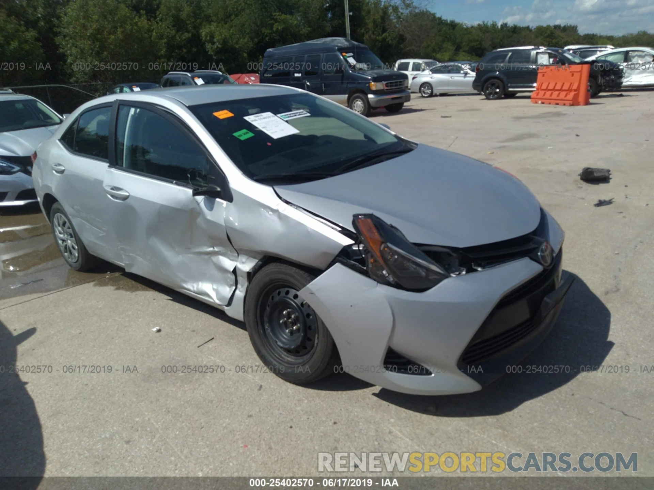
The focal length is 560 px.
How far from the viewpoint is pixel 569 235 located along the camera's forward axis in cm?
559

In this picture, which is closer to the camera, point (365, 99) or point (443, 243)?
point (443, 243)

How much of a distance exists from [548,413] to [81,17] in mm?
25761

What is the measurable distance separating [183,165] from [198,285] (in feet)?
2.78

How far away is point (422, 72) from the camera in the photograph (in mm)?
25547

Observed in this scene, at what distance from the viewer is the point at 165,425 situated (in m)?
3.21

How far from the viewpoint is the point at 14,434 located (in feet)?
10.7

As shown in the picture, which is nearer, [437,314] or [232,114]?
[437,314]

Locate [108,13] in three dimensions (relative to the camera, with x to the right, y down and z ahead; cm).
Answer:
(-932, -990, 2402)

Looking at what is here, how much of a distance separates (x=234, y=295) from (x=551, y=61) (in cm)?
1822

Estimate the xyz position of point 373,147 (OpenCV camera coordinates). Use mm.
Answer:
(354, -741, 4285)

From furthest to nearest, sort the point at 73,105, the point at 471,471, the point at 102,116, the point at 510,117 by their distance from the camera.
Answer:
the point at 73,105 > the point at 510,117 > the point at 102,116 > the point at 471,471

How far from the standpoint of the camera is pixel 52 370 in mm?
3898

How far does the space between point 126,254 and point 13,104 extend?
6371 mm

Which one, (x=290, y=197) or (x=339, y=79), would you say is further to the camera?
(x=339, y=79)

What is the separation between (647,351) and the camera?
355 centimetres

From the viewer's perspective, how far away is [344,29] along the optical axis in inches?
1885

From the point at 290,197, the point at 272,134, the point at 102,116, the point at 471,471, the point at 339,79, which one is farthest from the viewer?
the point at 339,79

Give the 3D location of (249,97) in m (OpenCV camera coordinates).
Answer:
(-0.60, -1.16, 4.40)

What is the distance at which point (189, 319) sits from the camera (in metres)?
4.43

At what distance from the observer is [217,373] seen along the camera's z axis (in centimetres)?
367

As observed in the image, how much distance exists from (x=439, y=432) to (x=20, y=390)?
107 inches

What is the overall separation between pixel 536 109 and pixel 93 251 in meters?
14.5
